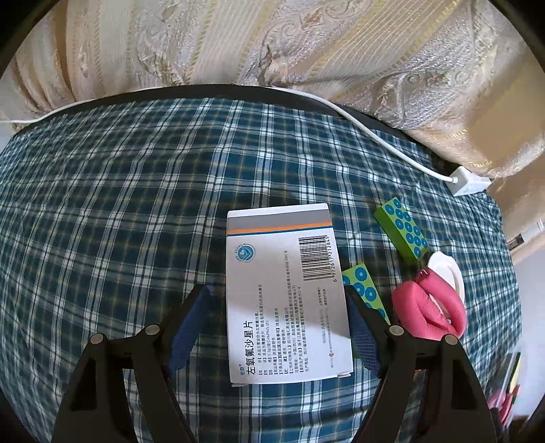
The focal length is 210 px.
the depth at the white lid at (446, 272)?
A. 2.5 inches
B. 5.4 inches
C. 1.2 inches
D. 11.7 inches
B.
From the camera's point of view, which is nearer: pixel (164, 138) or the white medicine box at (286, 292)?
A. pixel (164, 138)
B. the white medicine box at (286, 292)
B.
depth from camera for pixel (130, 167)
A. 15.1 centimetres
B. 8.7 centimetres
A.
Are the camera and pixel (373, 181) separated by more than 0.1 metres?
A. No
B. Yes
B.
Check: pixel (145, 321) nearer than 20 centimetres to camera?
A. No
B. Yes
B.
